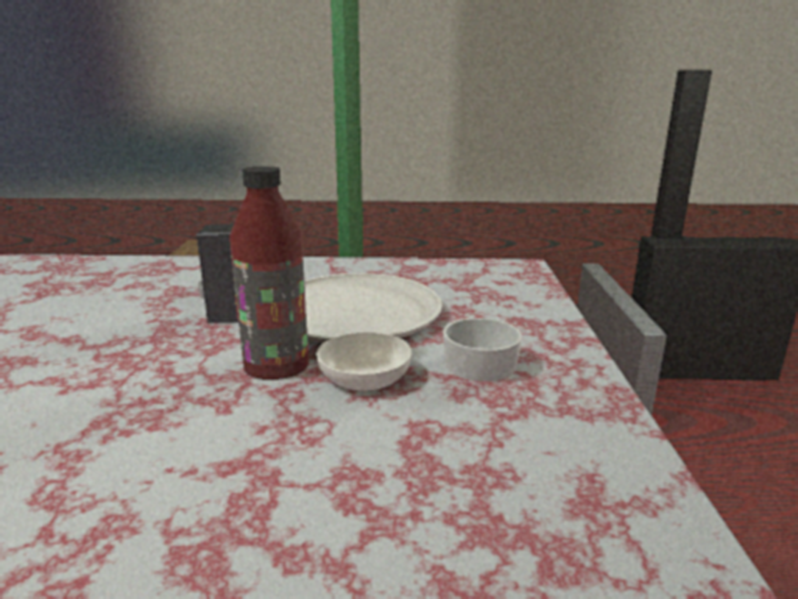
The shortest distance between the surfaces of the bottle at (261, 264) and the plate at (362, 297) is 1.0 centimetres.
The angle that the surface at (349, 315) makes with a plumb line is 90 deg.
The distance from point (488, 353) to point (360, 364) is 11.6 centimetres.
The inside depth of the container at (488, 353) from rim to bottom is 2.8 centimetres.
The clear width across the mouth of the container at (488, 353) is 6.5 centimetres.
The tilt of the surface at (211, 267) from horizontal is 90 deg.
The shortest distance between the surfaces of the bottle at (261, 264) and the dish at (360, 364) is 1.4 centimetres.
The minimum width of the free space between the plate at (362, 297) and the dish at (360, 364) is 0.6 centimetres.
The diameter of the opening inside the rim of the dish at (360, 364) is 7.8 centimetres.
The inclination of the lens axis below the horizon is 21 deg.
